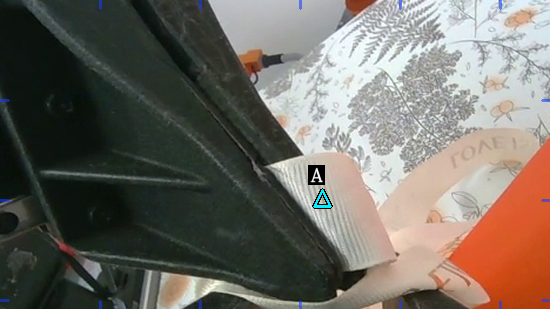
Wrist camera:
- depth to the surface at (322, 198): 92 mm
